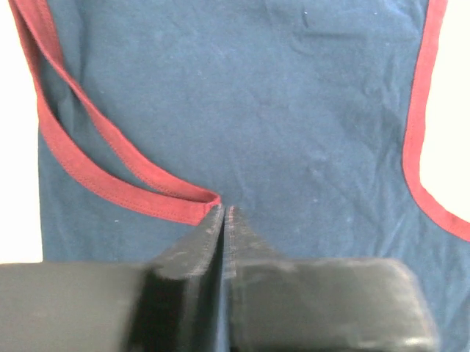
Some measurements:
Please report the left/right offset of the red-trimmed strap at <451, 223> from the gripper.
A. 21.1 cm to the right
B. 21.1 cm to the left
A

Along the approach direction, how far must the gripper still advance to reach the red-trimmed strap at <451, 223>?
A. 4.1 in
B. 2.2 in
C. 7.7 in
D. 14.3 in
B

